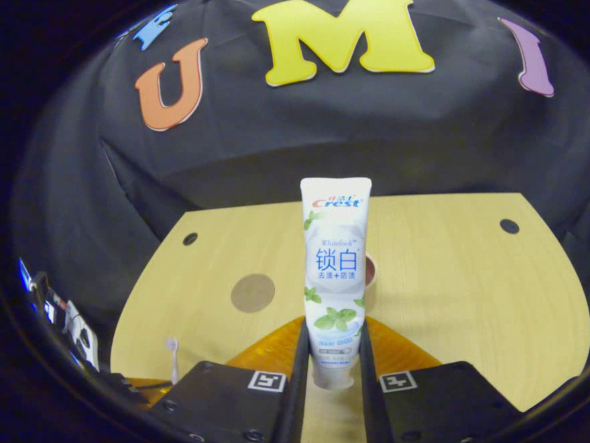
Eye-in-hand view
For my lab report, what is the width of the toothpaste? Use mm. 31
